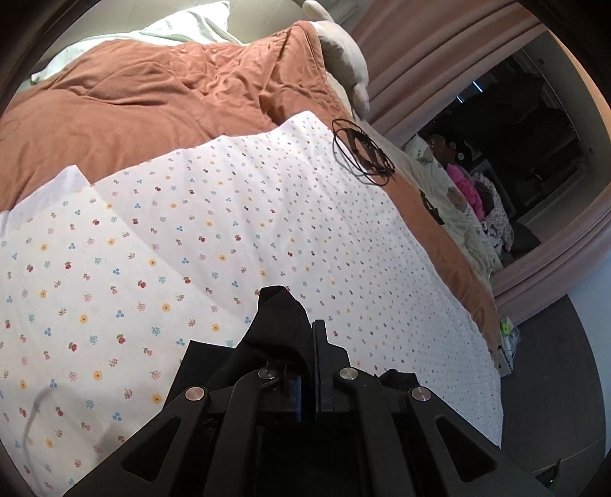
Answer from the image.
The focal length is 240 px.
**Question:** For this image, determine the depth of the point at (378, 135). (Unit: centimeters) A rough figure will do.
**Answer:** About 95 centimeters.

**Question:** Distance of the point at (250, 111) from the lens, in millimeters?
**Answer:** About 461 millimeters.

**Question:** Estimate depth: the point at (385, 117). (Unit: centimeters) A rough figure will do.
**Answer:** About 113 centimeters.

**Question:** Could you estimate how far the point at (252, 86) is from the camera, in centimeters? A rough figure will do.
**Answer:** About 45 centimeters.

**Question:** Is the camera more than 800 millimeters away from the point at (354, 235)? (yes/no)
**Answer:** No.

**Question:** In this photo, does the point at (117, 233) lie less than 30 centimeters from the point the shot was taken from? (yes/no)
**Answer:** Yes.

